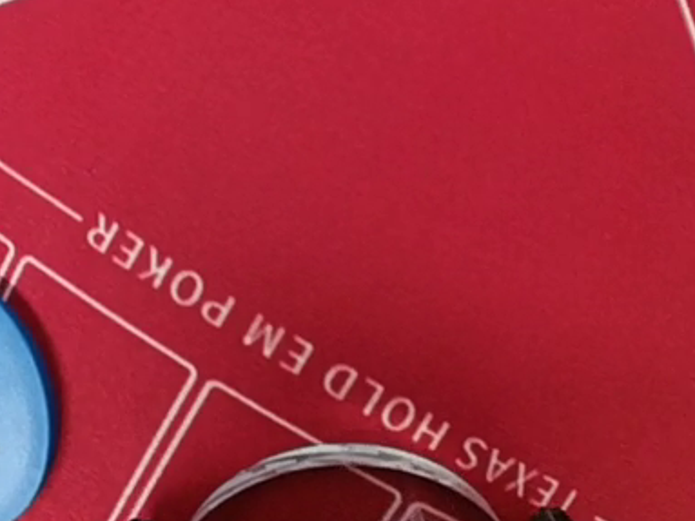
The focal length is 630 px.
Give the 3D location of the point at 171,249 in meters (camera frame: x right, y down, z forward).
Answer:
(-0.028, -0.002, 0.095)

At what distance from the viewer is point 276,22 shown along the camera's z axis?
9.6 centimetres

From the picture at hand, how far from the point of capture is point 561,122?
97mm

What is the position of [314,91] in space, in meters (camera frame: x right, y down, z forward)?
(-0.005, -0.026, 0.096)

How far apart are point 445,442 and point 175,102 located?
0.069 m

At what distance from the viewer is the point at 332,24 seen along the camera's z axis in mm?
96

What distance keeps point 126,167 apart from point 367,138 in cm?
3.9

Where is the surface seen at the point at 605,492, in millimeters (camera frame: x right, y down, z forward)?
(45, 41, 98)

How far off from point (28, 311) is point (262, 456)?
0.046m

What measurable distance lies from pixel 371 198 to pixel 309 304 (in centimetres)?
1.9

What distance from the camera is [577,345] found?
0.097 m

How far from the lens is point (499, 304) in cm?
9.7

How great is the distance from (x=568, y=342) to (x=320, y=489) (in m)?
0.047

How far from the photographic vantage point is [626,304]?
0.098 m

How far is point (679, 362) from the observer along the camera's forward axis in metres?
0.098

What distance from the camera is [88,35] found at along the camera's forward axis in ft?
0.310

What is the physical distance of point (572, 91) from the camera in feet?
0.318

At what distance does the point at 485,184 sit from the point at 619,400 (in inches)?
1.71
